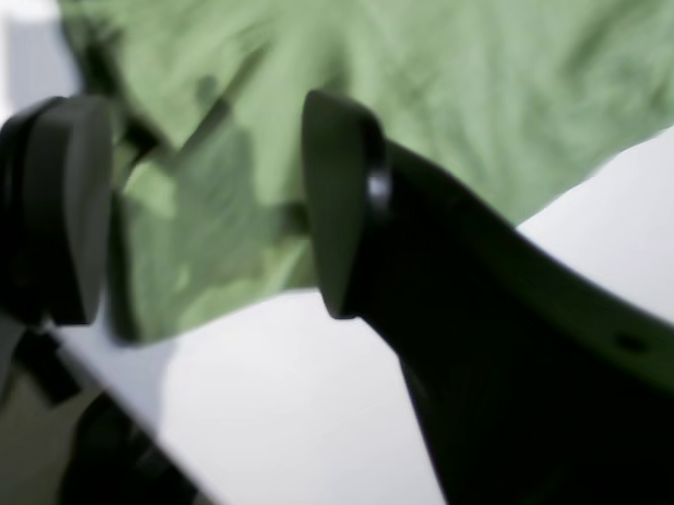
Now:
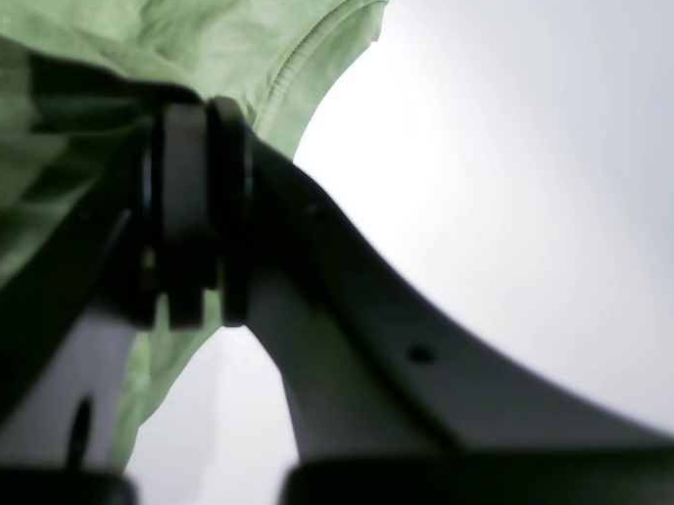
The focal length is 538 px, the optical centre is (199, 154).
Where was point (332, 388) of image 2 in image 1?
on the gripper
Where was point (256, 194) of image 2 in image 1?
on the gripper
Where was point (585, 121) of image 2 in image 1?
out of view
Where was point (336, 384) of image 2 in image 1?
on the gripper
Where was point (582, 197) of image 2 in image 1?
out of view
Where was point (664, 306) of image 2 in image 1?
out of view
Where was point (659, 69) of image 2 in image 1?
out of view
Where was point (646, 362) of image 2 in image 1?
out of view
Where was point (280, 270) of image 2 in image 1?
on the gripper
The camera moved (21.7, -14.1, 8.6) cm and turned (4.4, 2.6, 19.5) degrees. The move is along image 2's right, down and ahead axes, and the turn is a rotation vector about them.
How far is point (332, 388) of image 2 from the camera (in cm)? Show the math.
In image 1: it moves with the camera, so can't triangulate
Depth: about 6.7 cm
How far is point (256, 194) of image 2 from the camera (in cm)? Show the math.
In image 1: it moves with the camera, so can't triangulate
Depth: about 9.2 cm
